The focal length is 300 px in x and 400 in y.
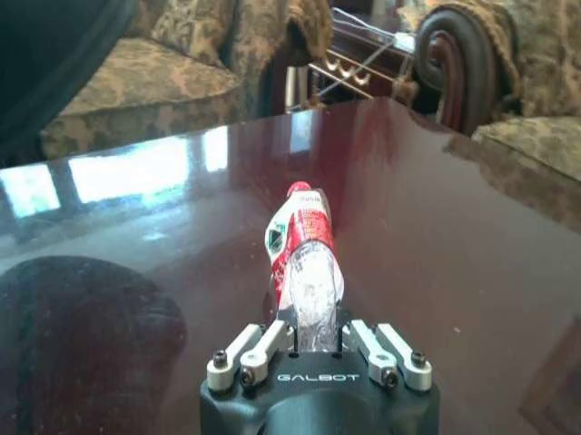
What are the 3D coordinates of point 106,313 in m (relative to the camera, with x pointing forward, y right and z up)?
(0.265, -0.170, -0.063)

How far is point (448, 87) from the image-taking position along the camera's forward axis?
41.98 inches

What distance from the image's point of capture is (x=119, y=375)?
0.229 m

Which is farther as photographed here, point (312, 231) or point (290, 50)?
point (290, 50)

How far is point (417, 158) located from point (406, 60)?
2.767 feet

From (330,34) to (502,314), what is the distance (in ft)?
3.288

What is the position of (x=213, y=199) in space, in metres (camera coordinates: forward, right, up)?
(0.396, -0.108, 0.021)

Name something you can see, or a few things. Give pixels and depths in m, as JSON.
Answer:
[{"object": "bottle", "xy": [304, 246], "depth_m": 0.207}, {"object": "glossy table", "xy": [436, 208], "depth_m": 0.445}]

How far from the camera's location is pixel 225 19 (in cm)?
103.3

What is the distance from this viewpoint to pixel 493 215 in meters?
0.448

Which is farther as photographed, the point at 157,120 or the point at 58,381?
the point at 157,120

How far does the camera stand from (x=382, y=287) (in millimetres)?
323

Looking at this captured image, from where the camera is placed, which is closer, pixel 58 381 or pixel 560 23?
pixel 58 381

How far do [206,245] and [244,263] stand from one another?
50 millimetres

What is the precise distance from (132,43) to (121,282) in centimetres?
113.6

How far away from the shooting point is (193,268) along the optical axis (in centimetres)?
31.1

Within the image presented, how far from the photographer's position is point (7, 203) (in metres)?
0.350

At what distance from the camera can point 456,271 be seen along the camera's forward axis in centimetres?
35.4
